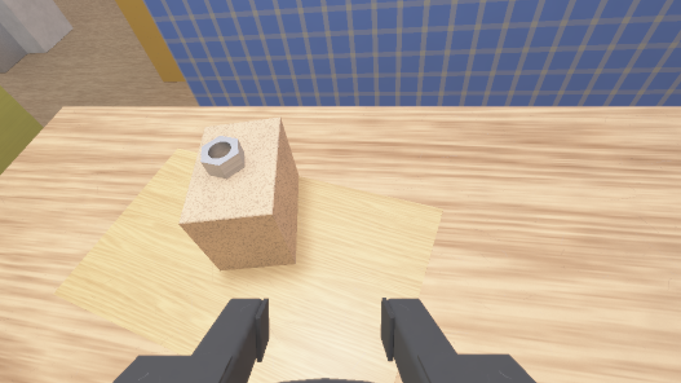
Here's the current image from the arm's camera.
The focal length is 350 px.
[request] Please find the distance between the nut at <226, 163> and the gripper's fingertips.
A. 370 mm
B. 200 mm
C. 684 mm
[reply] B
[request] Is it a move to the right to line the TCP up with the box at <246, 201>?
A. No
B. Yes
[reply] A
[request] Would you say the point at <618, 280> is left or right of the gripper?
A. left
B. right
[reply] B
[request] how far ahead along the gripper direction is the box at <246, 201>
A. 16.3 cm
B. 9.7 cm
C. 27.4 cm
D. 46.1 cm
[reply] A
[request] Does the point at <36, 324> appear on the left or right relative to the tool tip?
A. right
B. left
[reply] B
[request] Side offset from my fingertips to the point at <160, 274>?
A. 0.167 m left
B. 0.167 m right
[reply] A
